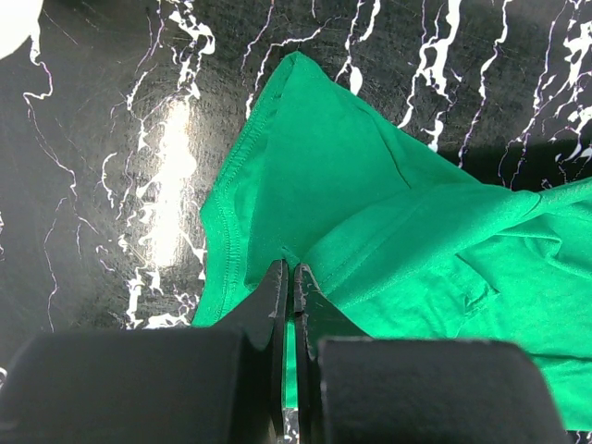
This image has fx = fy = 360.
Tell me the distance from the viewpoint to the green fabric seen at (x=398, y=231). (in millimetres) It's about 280 mm away.
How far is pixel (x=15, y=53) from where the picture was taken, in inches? 8.5 in, roughly.
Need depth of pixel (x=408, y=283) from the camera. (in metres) Pixel (x=408, y=283) sits about 0.297 m away.
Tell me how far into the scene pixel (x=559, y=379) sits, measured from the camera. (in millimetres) 31 mm or so.
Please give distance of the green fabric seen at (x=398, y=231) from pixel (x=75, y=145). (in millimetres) About 237 mm.
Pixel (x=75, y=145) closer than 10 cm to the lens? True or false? False.
